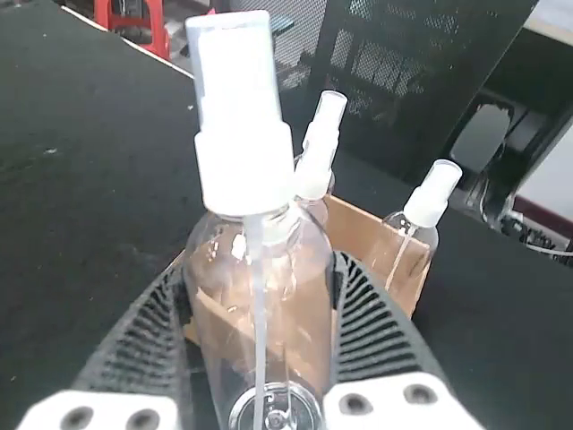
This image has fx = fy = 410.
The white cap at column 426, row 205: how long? 4.5 cm or so.
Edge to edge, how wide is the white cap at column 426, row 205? roughly 1.8 cm
